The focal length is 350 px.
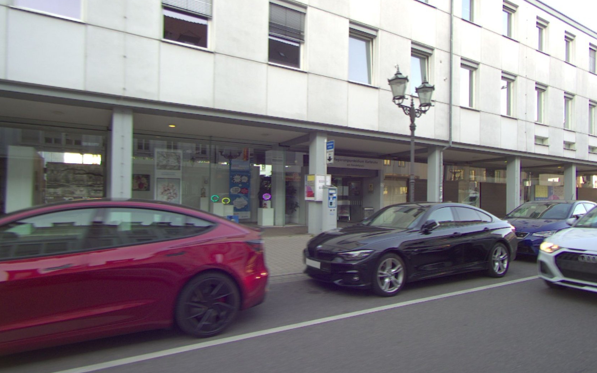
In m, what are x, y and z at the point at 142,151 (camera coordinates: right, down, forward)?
(-8.37, -1.81, 18.65)

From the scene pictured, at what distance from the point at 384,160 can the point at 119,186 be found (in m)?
13.0

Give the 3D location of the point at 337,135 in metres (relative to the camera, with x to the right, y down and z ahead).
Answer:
(1.50, -1.88, 13.59)

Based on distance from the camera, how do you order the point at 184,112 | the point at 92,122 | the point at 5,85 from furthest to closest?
the point at 92,122, the point at 184,112, the point at 5,85

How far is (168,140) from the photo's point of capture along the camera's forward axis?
14.3 metres

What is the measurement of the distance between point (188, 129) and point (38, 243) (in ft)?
27.4

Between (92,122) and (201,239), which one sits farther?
(92,122)

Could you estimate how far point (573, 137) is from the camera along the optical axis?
71.1 ft

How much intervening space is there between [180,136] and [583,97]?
24377 millimetres

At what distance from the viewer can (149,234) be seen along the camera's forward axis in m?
4.84

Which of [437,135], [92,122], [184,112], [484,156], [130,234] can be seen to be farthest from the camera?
[484,156]

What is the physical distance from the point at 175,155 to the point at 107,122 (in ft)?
8.49

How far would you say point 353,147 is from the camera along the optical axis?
16599mm

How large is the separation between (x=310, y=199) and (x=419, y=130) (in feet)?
18.6

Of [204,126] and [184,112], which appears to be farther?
[204,126]

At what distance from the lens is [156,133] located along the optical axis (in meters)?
12.9

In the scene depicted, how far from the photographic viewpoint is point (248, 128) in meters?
12.1

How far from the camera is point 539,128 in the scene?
64.4 ft

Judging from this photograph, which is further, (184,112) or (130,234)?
(184,112)

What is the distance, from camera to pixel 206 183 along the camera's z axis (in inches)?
598

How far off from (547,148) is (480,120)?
20.9 feet

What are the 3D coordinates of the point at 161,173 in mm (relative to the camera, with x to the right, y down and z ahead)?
(-4843, -454, 12342)

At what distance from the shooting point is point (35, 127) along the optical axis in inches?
454
